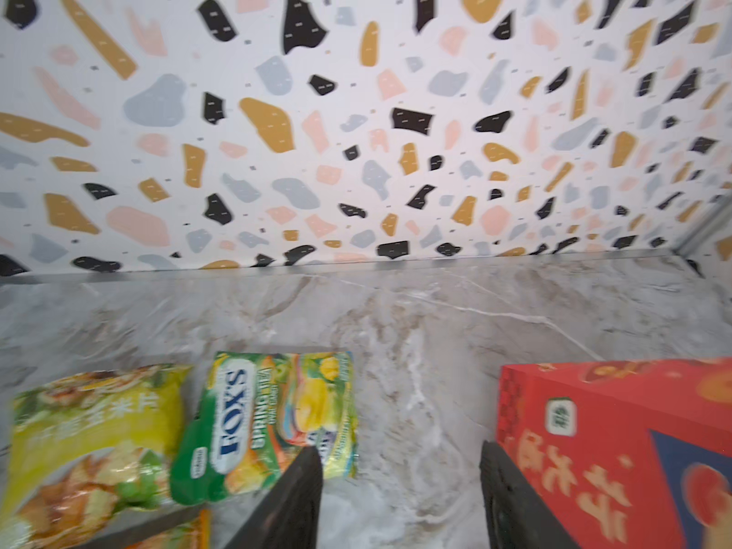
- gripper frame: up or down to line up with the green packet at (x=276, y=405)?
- down
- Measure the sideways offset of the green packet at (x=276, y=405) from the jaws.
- 12.1cm left
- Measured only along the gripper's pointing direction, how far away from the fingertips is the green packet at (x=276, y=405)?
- 15.1cm
